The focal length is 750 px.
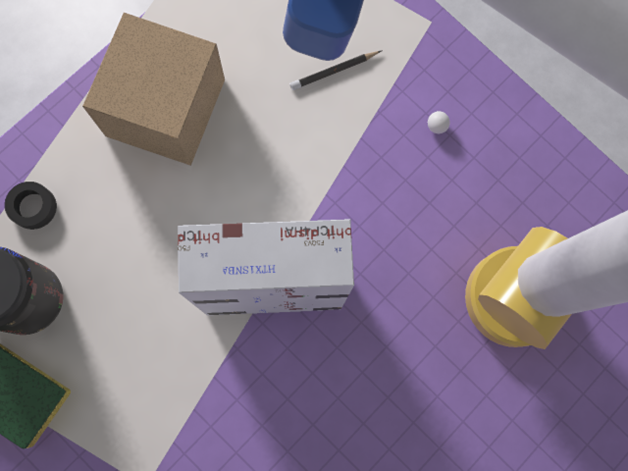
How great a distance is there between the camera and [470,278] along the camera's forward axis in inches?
33.93

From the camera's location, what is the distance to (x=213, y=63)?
0.838 m

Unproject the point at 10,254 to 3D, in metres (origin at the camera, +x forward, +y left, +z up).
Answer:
(0.747, 0.296, -0.019)

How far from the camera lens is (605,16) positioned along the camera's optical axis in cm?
33.4

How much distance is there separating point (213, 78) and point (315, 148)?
144mm

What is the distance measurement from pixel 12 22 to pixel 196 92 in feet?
3.879

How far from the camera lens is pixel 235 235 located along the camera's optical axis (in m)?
0.666

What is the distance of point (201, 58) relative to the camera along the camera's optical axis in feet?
2.684

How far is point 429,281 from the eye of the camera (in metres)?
0.876

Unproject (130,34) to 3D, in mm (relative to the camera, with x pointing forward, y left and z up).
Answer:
(822, 198, 217)

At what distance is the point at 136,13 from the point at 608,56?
5.301ft

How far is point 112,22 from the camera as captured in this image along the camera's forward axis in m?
1.789

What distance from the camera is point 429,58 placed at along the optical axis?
931 millimetres

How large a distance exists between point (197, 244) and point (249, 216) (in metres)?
0.226
